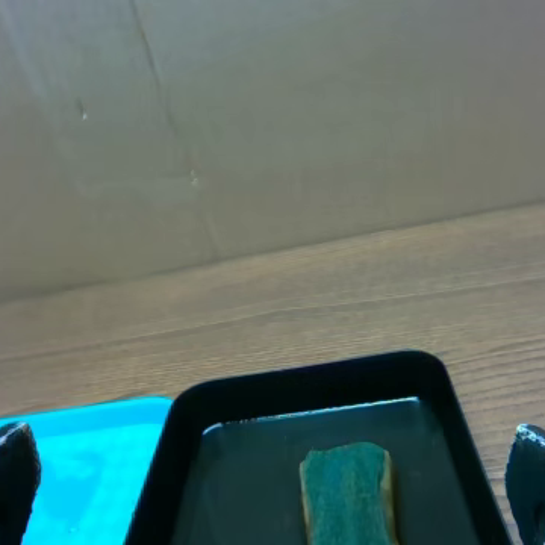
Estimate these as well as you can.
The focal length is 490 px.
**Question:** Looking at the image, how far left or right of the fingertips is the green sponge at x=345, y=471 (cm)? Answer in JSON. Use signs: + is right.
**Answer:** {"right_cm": 4.1}

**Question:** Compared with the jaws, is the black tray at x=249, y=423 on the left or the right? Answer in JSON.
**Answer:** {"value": "left"}

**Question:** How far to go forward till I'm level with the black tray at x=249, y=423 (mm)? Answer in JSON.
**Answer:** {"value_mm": 210}

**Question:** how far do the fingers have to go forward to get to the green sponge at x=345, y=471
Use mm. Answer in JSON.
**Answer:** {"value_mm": 128}

